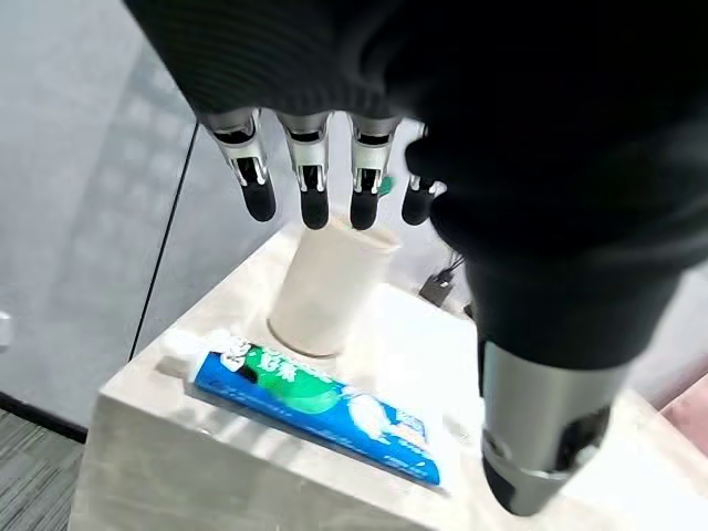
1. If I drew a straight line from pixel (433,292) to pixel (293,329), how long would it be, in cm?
36.4 cm
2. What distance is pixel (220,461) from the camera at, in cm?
It's about 22.0 cm away.
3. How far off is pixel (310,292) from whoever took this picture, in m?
About 0.324 m from the camera.
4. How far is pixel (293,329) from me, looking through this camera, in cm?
Looks like 33.2 cm.
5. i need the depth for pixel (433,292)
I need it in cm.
About 63.5 cm.
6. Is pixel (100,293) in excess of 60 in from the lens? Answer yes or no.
no
